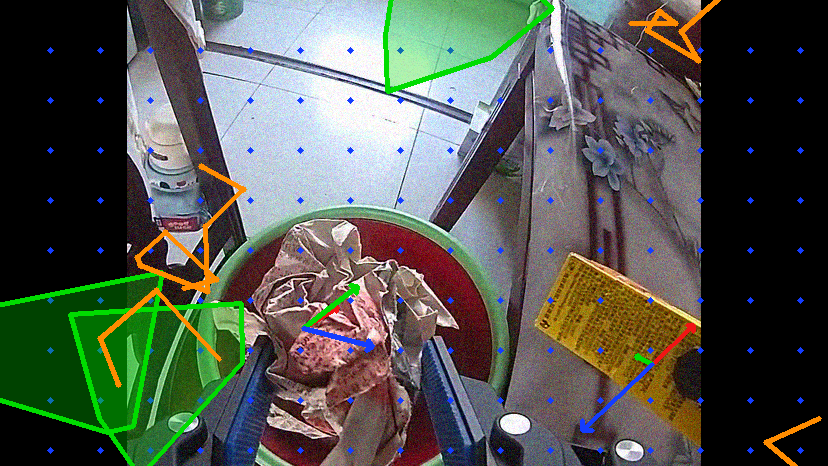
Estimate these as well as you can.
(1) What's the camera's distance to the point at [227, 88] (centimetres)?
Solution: 125.7 cm
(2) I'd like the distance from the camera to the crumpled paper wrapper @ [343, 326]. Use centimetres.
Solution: 10.4 cm
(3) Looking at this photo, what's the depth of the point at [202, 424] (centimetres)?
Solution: 6.7 cm
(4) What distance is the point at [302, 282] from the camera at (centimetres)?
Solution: 11.8 cm
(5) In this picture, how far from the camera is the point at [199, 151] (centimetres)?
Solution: 39.3 cm
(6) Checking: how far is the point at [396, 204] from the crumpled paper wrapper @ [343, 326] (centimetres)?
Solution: 108.9 cm
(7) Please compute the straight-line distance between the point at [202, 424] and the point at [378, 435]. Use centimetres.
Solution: 5.2 cm
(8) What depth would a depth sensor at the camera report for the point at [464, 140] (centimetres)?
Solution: 140.4 cm
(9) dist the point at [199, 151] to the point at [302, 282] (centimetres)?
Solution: 35.7 cm
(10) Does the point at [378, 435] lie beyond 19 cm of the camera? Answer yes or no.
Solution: no
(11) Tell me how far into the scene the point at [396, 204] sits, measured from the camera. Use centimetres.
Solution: 118.7 cm
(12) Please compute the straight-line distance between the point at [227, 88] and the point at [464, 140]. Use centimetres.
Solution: 86.7 cm
